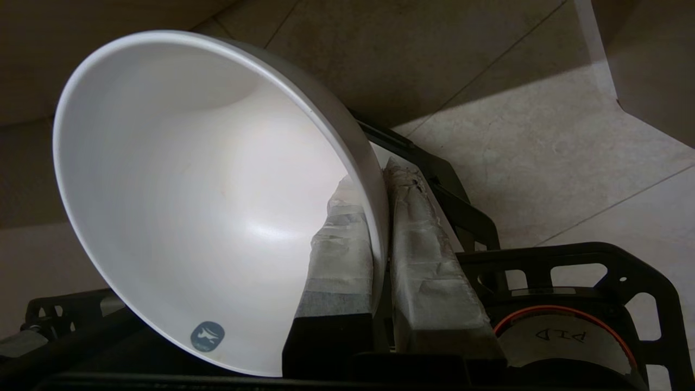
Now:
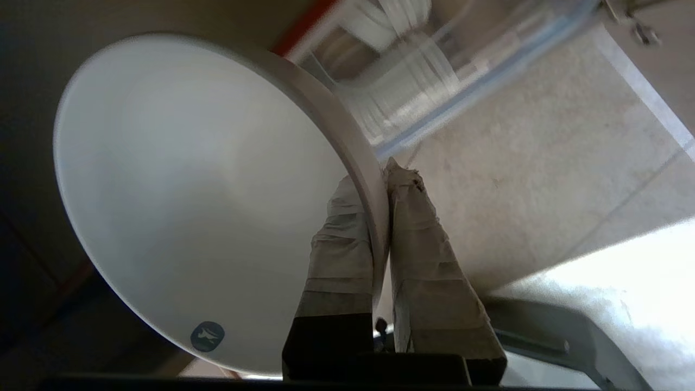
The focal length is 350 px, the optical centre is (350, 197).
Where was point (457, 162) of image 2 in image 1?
out of view
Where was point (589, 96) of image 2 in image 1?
out of view
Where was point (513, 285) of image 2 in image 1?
[395, 131]
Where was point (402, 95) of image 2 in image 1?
out of view
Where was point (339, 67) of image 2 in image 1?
out of view
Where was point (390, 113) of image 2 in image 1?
out of view
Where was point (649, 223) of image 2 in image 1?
[524, 75]
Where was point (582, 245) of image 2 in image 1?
[463, 92]
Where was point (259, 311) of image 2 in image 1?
moved
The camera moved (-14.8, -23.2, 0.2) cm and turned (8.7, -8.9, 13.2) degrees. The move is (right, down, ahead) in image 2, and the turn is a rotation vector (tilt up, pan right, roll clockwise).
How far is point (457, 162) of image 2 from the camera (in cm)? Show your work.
In image 1: out of view, so can't triangulate
Depth by eye ≈ 63.9 cm
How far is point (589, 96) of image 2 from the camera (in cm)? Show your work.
In image 1: out of view, so can't triangulate
Depth by eye ≈ 52.5 cm
